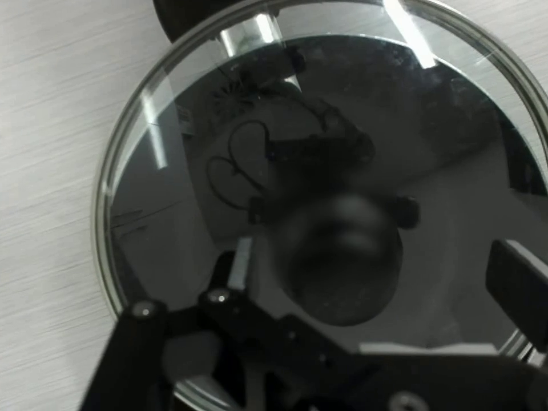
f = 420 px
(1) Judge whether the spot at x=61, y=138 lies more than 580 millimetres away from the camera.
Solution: No
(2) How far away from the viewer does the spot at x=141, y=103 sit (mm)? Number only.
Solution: 216
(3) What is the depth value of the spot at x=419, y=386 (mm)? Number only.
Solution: 82
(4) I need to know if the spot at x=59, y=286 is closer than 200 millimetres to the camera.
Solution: No
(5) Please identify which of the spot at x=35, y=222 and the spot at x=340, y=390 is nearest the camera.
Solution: spot at x=340, y=390
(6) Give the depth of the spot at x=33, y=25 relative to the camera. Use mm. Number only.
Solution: 338
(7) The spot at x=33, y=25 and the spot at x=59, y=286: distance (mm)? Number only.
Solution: 209
